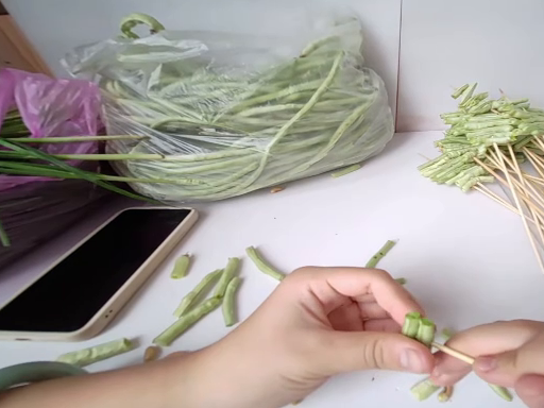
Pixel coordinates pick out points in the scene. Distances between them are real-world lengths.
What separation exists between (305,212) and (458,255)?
0.161 meters

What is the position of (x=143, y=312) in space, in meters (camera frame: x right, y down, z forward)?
(-0.086, 0.104, 0.287)

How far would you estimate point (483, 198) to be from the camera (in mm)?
301

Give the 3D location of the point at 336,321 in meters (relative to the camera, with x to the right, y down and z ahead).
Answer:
(0.038, 0.087, 0.188)

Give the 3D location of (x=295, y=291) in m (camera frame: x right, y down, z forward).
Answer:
(0.014, 0.057, 0.171)

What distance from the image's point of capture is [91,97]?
1.174 feet

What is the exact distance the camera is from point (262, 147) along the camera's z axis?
0.343 meters

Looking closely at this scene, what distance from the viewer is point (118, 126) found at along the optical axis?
376 mm

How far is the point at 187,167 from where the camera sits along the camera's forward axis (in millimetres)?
358

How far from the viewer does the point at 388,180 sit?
36.6 centimetres

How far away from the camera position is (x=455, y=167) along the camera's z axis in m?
0.328

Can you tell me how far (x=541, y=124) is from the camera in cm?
26.1

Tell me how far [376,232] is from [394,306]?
154mm

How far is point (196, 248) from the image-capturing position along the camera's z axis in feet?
1.102
